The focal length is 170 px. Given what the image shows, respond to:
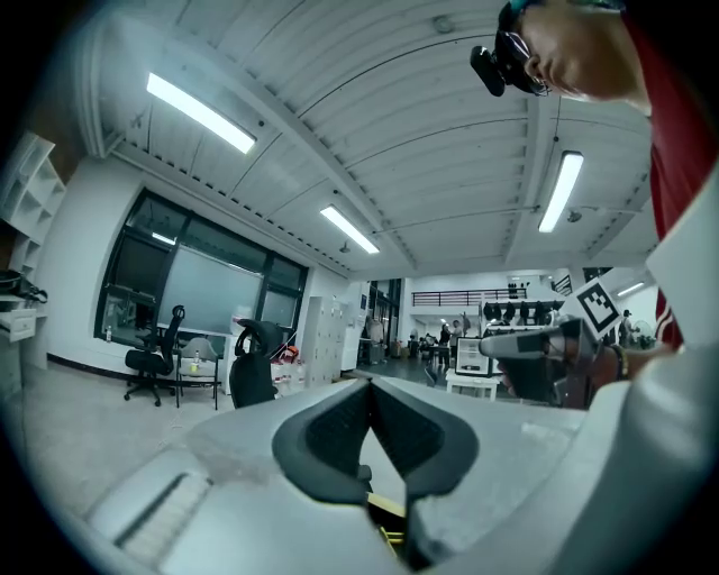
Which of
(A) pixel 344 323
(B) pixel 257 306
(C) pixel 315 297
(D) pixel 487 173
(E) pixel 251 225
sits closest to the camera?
(D) pixel 487 173

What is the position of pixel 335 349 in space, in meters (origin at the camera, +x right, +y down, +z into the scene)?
(-0.610, 1.225, 3.506)

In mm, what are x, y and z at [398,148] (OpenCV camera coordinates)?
(328, -1379, 1322)

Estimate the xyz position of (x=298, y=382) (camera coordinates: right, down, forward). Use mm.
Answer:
(-1146, 1571, 2664)

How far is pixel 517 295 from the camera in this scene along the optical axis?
4.253m

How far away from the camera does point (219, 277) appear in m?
2.341

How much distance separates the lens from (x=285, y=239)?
117.82 inches

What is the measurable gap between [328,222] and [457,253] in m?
2.476

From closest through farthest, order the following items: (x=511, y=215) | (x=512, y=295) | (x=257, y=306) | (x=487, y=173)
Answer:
1. (x=487, y=173)
2. (x=511, y=215)
3. (x=257, y=306)
4. (x=512, y=295)

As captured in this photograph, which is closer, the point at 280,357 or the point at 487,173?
the point at 487,173

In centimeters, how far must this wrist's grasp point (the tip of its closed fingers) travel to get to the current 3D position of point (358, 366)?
451.8

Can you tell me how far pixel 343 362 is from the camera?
3.683m

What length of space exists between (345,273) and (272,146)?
326.3 centimetres

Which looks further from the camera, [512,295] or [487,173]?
[512,295]

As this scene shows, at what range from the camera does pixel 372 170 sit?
1611mm

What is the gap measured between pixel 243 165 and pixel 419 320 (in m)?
5.693

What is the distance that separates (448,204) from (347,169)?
4.356 feet

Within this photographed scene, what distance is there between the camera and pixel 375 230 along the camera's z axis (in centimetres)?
271.3

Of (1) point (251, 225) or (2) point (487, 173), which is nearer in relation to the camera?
(2) point (487, 173)

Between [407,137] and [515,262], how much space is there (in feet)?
9.825

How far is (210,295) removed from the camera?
86.79 inches

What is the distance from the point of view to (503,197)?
1.554 meters

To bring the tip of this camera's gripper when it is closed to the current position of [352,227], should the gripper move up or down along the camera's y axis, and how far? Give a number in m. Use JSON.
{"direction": "up", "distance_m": 0.903}

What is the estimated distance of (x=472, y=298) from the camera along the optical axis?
455.7 centimetres

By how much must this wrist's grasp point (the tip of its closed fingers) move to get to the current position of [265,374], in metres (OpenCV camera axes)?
(-0.506, 0.363, 0.635)

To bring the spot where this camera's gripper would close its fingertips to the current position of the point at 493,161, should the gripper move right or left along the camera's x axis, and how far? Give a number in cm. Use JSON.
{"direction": "right", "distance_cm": 128.0}

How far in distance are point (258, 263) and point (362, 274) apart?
242.1cm
